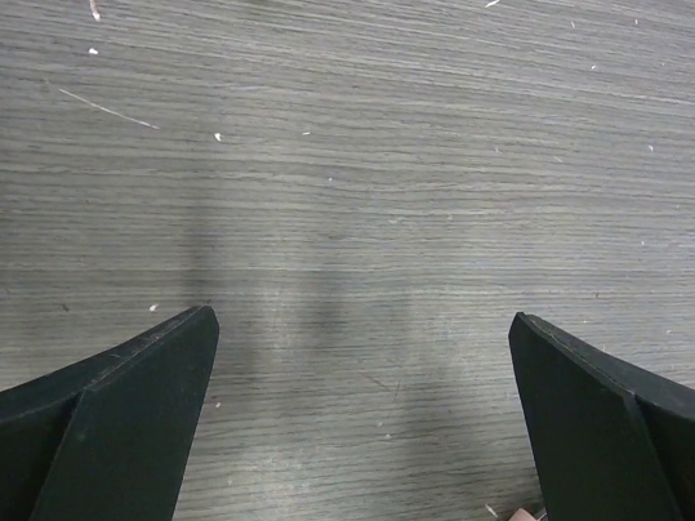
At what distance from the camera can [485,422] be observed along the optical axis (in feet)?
0.750

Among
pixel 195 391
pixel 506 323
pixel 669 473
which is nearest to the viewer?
pixel 669 473

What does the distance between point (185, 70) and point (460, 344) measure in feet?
0.545

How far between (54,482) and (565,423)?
9.5 centimetres

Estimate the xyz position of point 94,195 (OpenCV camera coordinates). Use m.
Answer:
(-0.096, -0.025, 0.195)

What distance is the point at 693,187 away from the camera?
0.271m

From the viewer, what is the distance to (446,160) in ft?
0.766

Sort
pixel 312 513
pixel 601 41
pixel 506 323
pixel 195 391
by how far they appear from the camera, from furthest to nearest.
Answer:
pixel 601 41, pixel 506 323, pixel 312 513, pixel 195 391

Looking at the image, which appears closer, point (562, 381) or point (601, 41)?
point (562, 381)

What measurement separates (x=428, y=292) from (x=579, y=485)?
132 mm

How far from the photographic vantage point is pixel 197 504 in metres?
0.196

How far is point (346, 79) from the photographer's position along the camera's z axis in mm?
224

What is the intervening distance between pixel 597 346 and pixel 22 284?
0.253 m

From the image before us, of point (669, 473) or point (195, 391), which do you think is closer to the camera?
point (669, 473)

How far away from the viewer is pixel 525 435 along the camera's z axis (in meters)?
0.233

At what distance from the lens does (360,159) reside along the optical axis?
223mm

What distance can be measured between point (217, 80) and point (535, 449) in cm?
17.9

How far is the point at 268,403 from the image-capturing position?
0.205m

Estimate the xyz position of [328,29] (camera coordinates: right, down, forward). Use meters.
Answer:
(-0.008, -0.102, 0.224)

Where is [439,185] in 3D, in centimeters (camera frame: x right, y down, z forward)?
(4.2, -3.5, 23.2)

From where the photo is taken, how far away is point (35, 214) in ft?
0.620

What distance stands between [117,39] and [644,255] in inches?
10.51

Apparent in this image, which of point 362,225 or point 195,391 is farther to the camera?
point 362,225
